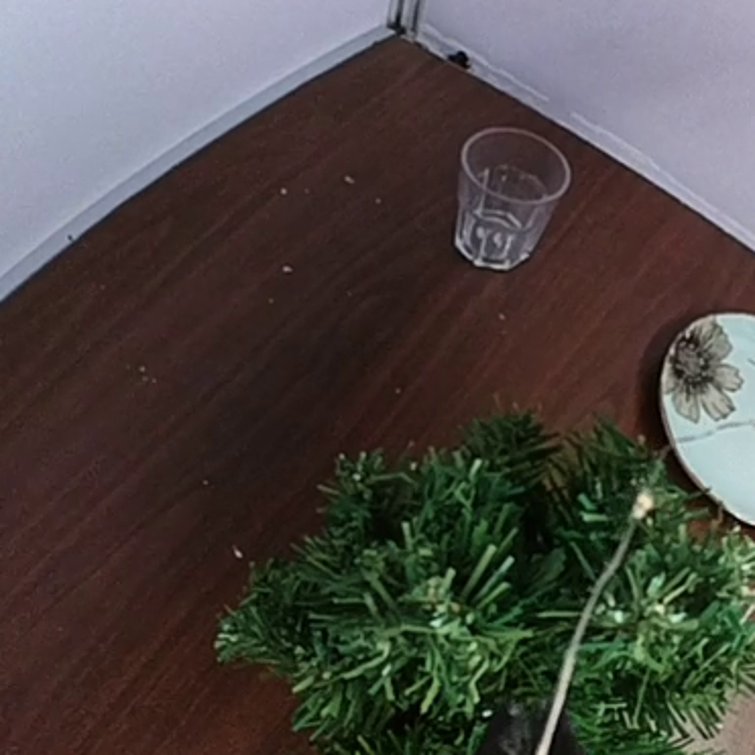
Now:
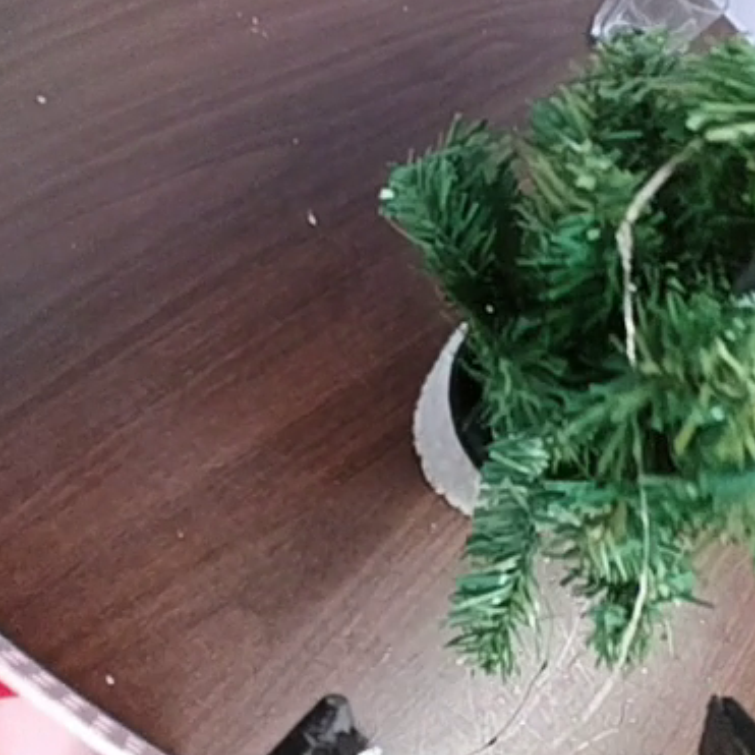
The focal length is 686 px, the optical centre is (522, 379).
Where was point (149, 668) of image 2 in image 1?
out of view
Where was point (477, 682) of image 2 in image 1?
out of view
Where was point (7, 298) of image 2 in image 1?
[26, 684]
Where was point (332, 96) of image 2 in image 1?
[226, 425]
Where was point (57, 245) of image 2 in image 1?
[49, 631]
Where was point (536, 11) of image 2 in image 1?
[396, 245]
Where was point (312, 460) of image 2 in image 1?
out of view
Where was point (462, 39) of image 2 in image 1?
[330, 312]
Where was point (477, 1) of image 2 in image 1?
[336, 260]
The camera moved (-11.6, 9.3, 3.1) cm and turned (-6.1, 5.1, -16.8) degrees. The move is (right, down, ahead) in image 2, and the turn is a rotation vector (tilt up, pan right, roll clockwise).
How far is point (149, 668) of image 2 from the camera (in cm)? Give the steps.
Same point in image 1: out of view, so can't triangulate
Estimated depth ≈ 25.1 cm
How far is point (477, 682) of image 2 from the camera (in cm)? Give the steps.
Same point in image 1: out of view, so can't triangulate
Estimated depth ≈ 31.5 cm
